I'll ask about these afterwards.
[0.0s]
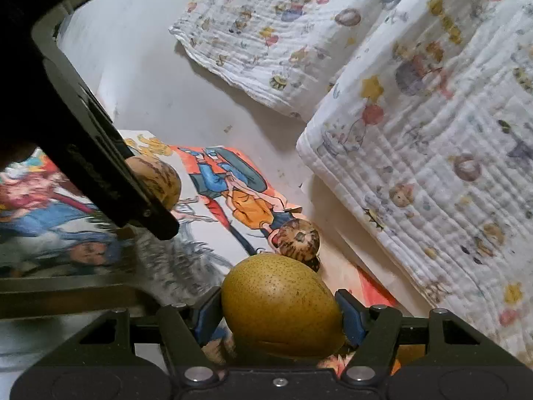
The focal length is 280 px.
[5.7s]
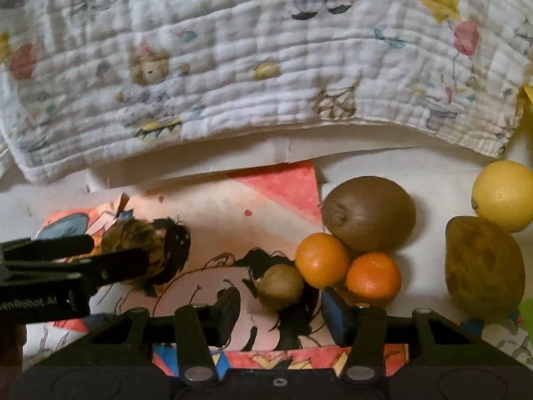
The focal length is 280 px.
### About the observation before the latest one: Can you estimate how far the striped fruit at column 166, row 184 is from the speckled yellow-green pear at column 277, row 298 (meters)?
~0.111m.

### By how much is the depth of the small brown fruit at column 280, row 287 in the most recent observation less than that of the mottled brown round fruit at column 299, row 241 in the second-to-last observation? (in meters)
0.158m.

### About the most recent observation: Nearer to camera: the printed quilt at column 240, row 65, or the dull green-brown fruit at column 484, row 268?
The dull green-brown fruit.

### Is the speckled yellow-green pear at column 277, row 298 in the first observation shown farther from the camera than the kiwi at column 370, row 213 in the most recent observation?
No.

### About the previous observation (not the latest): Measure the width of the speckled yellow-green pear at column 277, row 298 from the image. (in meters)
~0.055m.

